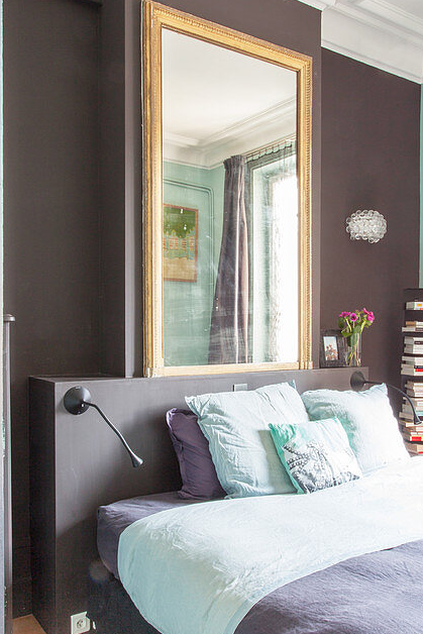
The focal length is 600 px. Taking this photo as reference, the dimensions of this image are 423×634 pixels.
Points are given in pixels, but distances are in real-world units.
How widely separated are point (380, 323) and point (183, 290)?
165cm

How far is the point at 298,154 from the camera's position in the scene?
308cm

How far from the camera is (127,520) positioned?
2.02 meters

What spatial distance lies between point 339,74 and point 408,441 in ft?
7.23

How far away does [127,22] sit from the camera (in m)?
2.55

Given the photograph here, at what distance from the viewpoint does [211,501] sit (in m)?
2.18

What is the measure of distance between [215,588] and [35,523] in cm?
118

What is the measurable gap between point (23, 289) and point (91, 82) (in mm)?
1002

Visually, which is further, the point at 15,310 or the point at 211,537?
the point at 15,310

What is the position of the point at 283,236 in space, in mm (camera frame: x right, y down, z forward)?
(356, -396, 3011)

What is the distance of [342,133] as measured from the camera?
3.65 m

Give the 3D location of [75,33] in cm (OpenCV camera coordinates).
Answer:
(-61, -126, 273)

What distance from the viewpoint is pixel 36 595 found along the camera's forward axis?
2.36 m

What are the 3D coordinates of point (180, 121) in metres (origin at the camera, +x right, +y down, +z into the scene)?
(-0.14, -0.86, 2.68)

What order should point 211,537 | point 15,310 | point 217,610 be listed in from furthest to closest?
point 15,310, point 211,537, point 217,610

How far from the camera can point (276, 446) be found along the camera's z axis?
89.4 inches

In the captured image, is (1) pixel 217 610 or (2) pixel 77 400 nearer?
(1) pixel 217 610

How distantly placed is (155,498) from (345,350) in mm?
1578

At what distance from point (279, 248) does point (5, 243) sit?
4.20 ft

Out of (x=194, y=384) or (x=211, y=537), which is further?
(x=194, y=384)

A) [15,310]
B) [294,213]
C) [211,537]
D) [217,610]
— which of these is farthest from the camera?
[294,213]

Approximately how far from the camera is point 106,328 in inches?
105

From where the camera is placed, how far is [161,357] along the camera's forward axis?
2541mm
